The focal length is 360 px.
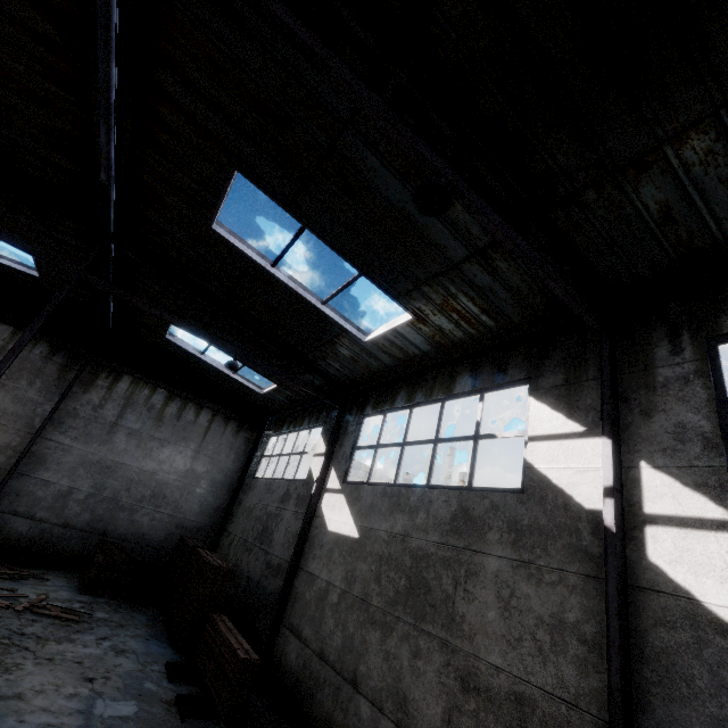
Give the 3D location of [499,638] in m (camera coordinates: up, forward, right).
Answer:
(-3.78, 5.01, 1.87)

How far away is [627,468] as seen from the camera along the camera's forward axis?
472cm

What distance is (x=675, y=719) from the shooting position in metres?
3.44

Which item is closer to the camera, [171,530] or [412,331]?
[412,331]

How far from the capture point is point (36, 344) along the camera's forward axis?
47.1 ft

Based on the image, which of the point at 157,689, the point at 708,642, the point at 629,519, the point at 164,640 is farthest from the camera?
the point at 164,640

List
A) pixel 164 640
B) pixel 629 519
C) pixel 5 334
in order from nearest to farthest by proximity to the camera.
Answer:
pixel 629 519, pixel 164 640, pixel 5 334

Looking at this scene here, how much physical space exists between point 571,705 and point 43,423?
17.4 m

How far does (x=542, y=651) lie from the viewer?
4.55 meters

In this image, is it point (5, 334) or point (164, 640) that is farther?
point (5, 334)

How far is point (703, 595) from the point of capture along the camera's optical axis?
366 centimetres

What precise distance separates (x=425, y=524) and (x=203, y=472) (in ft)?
42.4

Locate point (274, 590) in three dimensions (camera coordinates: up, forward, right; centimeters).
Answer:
(-648, 1040, -255)

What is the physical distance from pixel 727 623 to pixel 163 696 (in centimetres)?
891

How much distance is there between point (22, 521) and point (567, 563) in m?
17.2

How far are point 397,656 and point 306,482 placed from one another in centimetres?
634

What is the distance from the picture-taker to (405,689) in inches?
228

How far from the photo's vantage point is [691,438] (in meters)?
4.33

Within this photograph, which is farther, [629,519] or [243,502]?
[243,502]

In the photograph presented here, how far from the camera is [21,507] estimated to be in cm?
1303

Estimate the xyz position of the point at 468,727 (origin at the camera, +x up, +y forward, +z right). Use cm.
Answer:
(-481, 482, 138)

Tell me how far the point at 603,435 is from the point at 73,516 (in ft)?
57.1

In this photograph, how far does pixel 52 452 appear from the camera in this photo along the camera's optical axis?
45.5 feet
